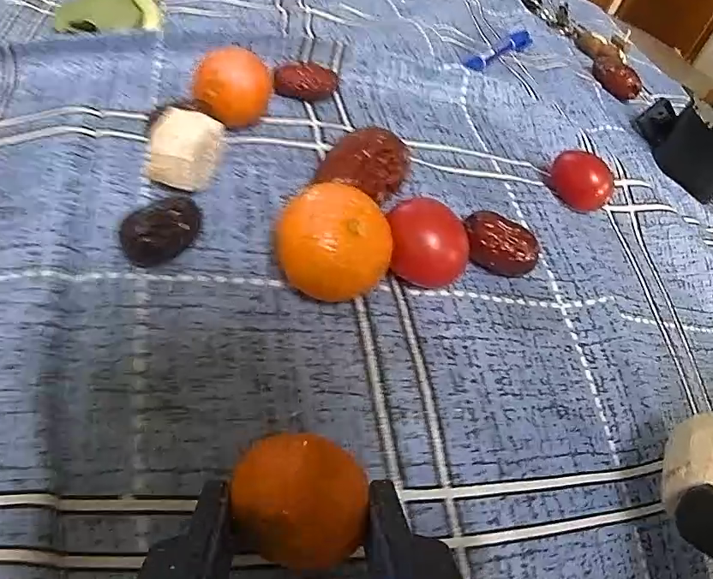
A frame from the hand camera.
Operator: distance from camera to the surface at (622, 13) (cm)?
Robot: 374.5 cm
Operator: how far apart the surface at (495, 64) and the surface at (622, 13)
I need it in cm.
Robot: 471.9 cm
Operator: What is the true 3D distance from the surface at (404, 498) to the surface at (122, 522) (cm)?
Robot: 7.6 cm
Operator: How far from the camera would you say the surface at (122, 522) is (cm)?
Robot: 11.1 cm
